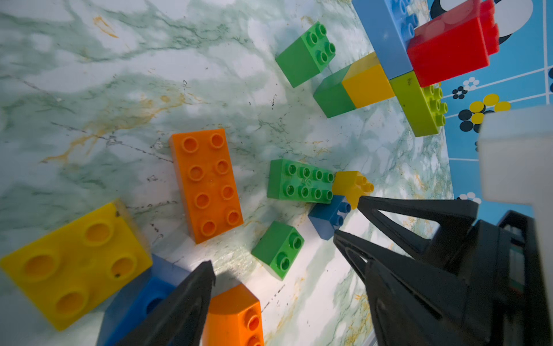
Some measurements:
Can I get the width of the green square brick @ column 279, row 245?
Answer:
Approx. 1.2 in
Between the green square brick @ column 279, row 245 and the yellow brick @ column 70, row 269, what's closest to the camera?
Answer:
The yellow brick
